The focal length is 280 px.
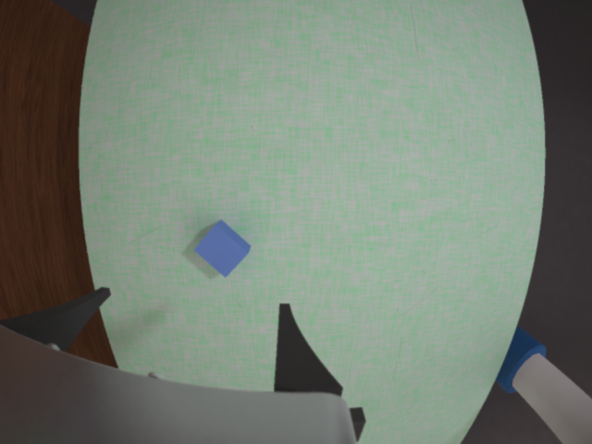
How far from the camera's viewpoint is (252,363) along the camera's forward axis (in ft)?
0.833

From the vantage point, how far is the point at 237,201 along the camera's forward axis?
22.3 centimetres

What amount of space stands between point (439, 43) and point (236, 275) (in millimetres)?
292

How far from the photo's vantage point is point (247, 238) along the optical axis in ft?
0.752

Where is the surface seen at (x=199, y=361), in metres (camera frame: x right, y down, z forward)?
(-0.100, 0.145, 0.251)

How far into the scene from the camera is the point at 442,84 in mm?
212

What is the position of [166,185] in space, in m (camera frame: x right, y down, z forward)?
(-0.109, -0.031, 0.217)

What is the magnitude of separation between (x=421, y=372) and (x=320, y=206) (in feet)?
0.763

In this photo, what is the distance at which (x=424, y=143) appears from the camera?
0.222m

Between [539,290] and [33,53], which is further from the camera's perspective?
[539,290]

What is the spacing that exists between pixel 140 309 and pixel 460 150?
0.347 meters

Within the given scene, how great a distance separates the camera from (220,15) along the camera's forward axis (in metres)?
0.191

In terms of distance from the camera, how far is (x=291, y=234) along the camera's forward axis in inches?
9.09

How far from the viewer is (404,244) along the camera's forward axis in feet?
0.782

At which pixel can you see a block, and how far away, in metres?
(223, 248), 0.208 metres

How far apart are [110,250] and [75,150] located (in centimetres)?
57.6

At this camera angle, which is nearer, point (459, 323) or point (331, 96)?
point (331, 96)

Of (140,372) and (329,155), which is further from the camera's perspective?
(140,372)
